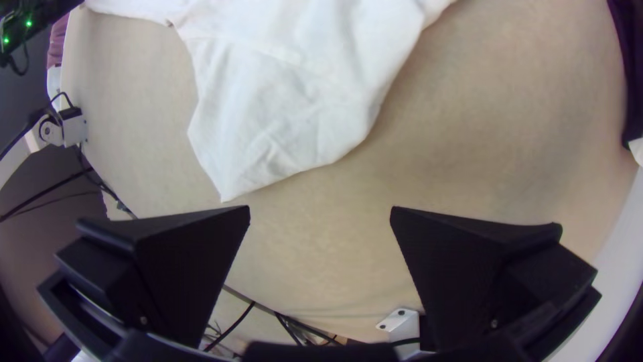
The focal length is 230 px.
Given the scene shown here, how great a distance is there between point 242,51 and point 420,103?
13.5cm

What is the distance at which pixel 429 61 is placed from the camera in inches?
5.13

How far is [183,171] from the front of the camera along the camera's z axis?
0.21 meters

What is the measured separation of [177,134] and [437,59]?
23.5cm

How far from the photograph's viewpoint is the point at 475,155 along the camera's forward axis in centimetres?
14.1

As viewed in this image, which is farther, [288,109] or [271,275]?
[271,275]

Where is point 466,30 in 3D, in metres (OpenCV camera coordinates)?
(0.097, -0.083, 0.116)

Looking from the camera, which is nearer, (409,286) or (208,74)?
(208,74)

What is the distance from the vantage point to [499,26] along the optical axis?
106 mm

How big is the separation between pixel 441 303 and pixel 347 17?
6.36 inches

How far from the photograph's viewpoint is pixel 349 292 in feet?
0.68

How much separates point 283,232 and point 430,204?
0.423 feet

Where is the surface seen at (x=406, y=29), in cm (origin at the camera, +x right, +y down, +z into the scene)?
(5.4, -8.0, 12.6)

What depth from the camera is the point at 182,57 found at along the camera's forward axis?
0.17 m

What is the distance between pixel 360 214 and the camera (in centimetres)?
17.6

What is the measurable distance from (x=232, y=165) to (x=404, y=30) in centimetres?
17.2

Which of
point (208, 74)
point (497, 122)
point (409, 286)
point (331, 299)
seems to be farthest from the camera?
point (331, 299)

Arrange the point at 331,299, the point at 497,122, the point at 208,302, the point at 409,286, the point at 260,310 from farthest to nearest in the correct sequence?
the point at 260,310 > the point at 331,299 > the point at 409,286 > the point at 497,122 > the point at 208,302

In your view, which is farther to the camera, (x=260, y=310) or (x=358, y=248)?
(x=260, y=310)

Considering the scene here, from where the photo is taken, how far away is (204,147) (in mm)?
192

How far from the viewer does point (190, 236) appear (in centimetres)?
6.0

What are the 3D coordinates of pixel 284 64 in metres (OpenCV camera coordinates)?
(-0.027, -0.063, 0.152)

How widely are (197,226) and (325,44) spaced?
0.13 m
